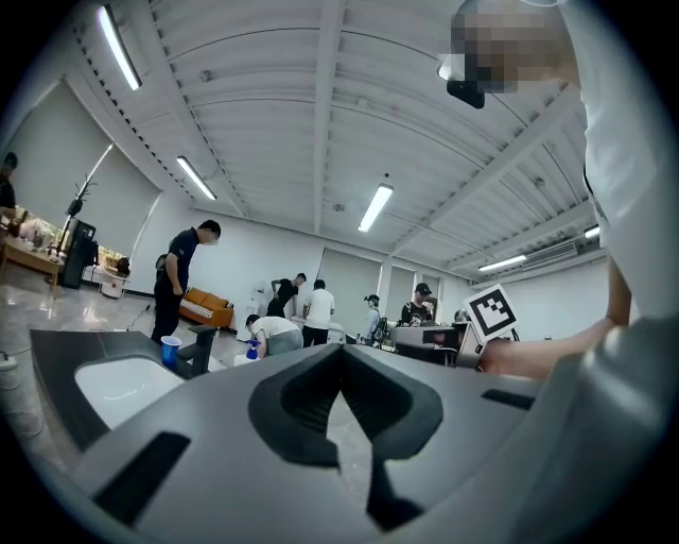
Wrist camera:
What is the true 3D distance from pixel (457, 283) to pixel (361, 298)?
3.18 metres
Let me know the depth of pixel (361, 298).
3.86 metres
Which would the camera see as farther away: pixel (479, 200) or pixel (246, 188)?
Pixel (246, 188)
